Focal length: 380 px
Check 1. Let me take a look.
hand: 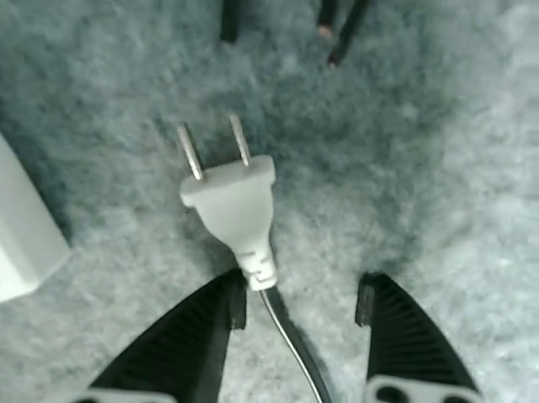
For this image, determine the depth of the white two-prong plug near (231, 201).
9.8 cm

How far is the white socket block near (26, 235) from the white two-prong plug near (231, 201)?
5.0 cm

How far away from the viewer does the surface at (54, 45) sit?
9.1 cm

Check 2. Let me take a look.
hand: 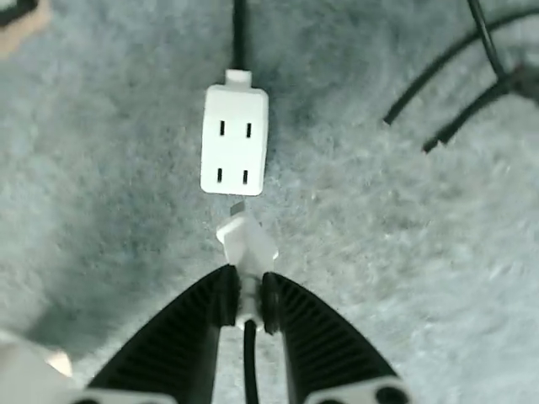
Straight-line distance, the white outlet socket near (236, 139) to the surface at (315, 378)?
11.4 cm

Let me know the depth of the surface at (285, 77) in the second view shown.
18.4 cm

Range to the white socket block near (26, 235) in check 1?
9.3 cm

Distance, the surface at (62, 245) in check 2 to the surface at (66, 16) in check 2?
10.9 cm

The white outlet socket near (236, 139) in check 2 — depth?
17.1 cm

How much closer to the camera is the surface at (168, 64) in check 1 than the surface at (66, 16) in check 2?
6.9 cm

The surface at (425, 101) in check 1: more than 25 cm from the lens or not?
Nope

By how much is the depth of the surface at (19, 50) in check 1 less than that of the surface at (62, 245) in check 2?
10.5 cm

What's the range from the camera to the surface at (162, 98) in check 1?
9.6 cm

